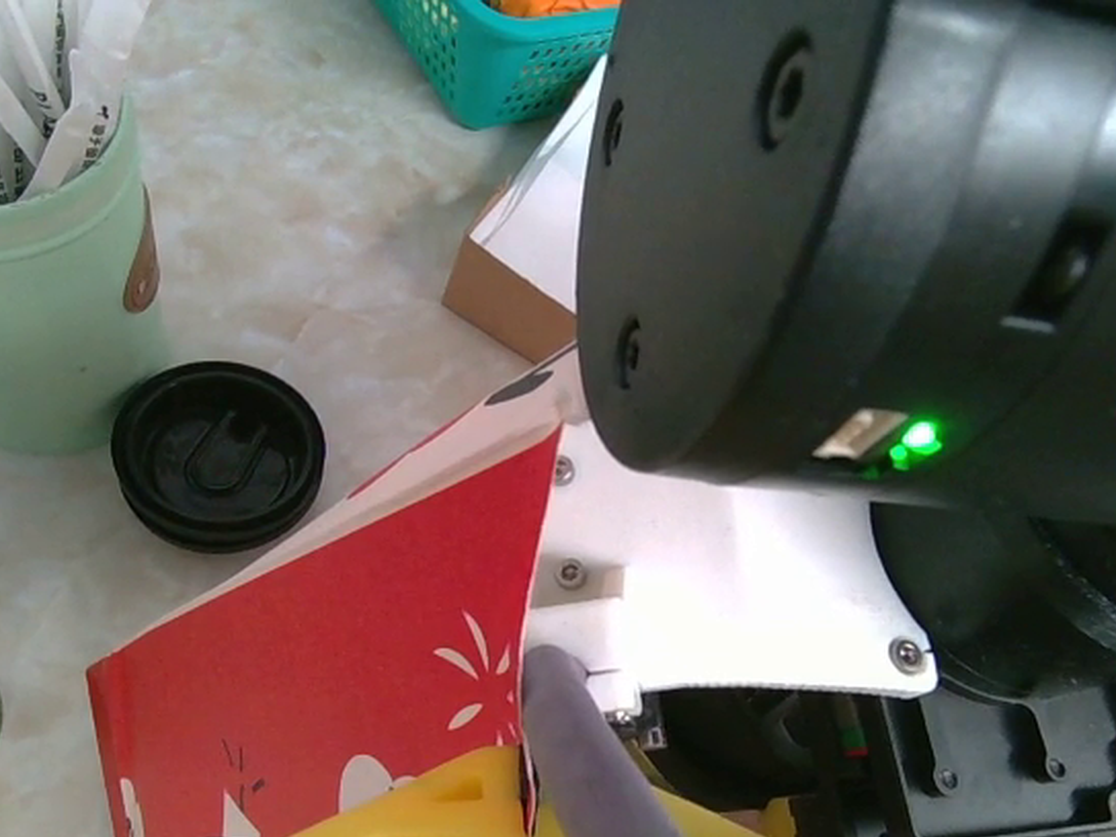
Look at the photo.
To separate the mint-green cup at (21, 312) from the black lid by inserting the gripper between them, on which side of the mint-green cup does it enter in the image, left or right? Right
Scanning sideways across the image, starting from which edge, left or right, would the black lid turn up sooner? Left
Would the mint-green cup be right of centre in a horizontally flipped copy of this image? Yes
